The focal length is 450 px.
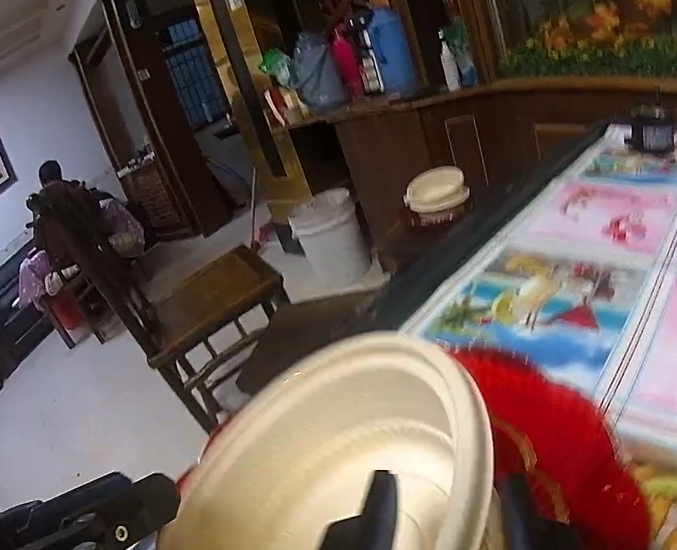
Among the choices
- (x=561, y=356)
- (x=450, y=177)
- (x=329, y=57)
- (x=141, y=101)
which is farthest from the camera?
(x=141, y=101)

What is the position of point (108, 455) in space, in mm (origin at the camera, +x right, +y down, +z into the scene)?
(-1044, 693, 1653)

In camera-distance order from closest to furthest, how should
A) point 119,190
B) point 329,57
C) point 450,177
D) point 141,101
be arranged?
point 450,177
point 329,57
point 141,101
point 119,190

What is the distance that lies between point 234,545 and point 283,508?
1.08 inches

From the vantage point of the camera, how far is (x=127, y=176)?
4.280 meters

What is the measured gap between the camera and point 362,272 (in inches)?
80.14

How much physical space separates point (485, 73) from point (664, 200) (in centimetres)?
116.5

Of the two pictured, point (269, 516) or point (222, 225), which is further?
point (222, 225)

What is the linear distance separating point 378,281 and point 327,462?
1.791 meters

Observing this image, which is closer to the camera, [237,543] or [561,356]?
[237,543]

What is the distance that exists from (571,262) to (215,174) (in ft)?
13.228

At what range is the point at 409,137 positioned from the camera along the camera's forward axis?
149.3cm

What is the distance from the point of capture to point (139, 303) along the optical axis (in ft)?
3.897

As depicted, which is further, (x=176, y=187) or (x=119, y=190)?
(x=119, y=190)

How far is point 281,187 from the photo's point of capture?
7.669ft

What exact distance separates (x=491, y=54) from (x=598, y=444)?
147.3cm

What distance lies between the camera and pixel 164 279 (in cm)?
336.1

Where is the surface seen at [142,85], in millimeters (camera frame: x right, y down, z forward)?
(-1664, -1594, 3201)

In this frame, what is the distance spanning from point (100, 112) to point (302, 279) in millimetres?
3614

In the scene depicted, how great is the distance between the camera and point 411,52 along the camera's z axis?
148.0cm

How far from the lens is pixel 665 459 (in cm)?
15.1

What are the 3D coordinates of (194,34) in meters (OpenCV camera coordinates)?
(-1.779, -2.781, 4.428)

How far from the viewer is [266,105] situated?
1997 mm
